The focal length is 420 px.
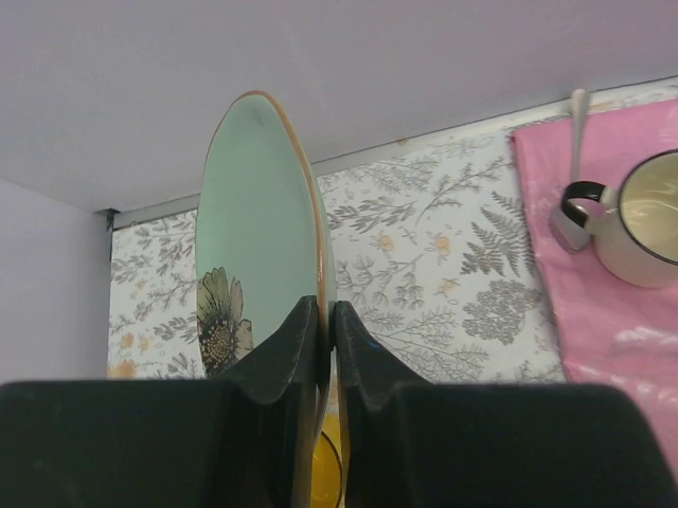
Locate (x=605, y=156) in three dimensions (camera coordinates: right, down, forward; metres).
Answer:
(0.256, -0.095, 0.383)

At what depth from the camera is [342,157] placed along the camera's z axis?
0.490 metres

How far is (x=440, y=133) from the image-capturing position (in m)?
0.463

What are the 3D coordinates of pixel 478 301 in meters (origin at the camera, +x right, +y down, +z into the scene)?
(0.140, 0.041, 0.392)

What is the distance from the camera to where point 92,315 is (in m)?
0.540

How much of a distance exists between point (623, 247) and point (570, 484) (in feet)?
1.120

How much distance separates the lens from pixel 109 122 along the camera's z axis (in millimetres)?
398

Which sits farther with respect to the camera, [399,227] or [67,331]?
[67,331]

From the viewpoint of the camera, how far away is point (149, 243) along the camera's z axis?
0.536 m

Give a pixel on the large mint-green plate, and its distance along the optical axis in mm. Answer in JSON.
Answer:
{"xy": [255, 212], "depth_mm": 210}

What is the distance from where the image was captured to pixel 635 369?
329mm

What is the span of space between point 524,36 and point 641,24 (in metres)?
0.098

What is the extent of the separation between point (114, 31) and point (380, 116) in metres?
0.250

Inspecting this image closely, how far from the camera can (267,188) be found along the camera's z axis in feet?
0.657

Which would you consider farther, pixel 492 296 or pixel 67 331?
pixel 67 331

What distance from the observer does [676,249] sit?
31.6 centimetres

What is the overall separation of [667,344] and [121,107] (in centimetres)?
50.1

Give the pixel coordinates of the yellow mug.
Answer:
(323, 466)

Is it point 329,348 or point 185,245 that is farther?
point 185,245
